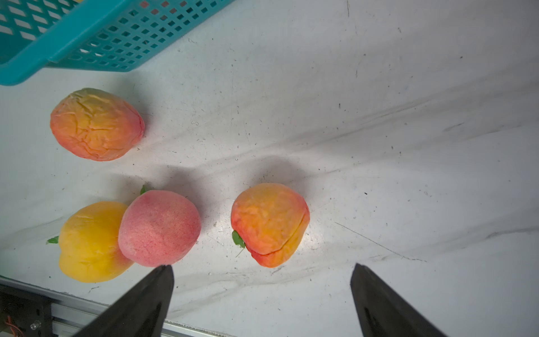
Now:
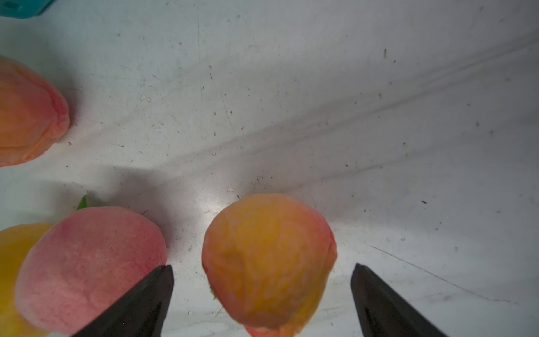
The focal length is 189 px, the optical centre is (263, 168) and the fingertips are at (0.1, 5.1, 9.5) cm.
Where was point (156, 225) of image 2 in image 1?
[194, 205]
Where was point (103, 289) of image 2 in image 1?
[170, 234]
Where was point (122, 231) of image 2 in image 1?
[179, 203]
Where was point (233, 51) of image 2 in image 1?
[252, 98]
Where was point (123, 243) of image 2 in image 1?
[180, 210]
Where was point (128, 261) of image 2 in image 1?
[184, 221]
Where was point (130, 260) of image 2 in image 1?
[184, 220]
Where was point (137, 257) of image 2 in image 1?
[188, 219]
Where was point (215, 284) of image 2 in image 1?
[240, 227]
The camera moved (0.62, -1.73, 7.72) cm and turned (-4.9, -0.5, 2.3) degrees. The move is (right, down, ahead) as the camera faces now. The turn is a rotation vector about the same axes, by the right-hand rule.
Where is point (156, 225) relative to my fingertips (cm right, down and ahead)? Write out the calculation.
Match in image 1: (194, 205)
Lens distortion: small
Without the rotation = (194, 205) rotated by (4.9, 0.5, -2.3) degrees = (198, 191)
Parallax in x = 198 - 156 = 42 px
Pixels from centre = 198 - 263 = -65 px
Depth = (focal length * move right - pixels from centre * move ahead) / parallax = (189 * 0.62 - (-65) * 7.72) / 42 = (117.18 - (-501.8)) / 42 = 618.98 / 42 = 14.7 cm
Right of the camera ~ -8.4 cm
Down from the camera ~ 4.1 cm
Offset = (right, down, depth) - fingertips = (-8.4, 4.1, 14.7) - (0.1, 5.1, 9.5) = (-8.5, -1.0, 5.2) cm
Between the fingers? no
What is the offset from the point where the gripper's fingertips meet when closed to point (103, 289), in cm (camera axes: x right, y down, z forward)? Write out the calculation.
Match in image 1: (170, 234)
Lens distortion: small
Without the rotation = (170, 234) rotated by (4.9, 0.5, -2.3) degrees = (177, 220)
Parallax in x = 177 - 103 = 74 px
Pixels from centre = 177 - 263 = -86 px
Depth = (focal length * move right - pixels from centre * move ahead) / parallax = (189 * 0.62 - (-86) * 7.72) / 74 = (117.18 - (-663.92)) / 74 = 781.1 / 74 = 10.6 cm
Right of the camera ~ -9.0 cm
Down from the camera ~ 6.3 cm
Offset = (right, down, depth) - fingertips = (-9.0, 6.3, 10.6) - (0.1, 5.1, 9.5) = (-9.1, 1.2, 1.1) cm
Between the fingers? no
